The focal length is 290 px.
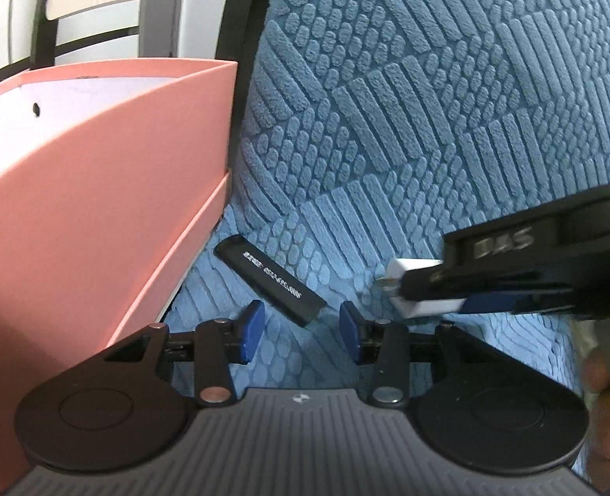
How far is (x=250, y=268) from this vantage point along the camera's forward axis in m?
0.191

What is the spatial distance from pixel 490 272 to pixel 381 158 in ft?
0.397

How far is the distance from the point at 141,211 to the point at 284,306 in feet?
0.324

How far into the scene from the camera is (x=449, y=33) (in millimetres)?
129

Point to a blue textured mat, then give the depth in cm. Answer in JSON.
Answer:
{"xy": [401, 123], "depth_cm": 16.9}

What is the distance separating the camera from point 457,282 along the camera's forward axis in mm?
98

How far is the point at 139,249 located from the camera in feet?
0.401

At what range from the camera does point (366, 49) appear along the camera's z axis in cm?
14.7

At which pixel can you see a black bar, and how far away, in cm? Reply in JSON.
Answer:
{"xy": [270, 286], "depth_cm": 18.2}

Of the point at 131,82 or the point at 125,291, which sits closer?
the point at 125,291

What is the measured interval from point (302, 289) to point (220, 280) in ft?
0.175

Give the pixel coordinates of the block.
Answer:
(410, 265)

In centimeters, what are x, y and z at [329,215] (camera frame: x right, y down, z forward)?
(1.7, -2.3, 20.5)

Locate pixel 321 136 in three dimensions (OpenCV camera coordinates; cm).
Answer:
(1.1, -7.3, 18.3)

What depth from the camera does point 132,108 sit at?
0.290ft

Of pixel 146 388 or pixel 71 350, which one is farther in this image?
pixel 71 350

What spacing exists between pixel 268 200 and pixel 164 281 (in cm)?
9.5

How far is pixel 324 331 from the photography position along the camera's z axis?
0.564 feet

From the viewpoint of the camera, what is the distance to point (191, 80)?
123mm

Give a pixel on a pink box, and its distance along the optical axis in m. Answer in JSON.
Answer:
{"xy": [119, 182], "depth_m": 0.096}

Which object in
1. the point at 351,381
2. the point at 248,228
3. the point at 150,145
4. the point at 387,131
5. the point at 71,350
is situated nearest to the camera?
the point at 71,350
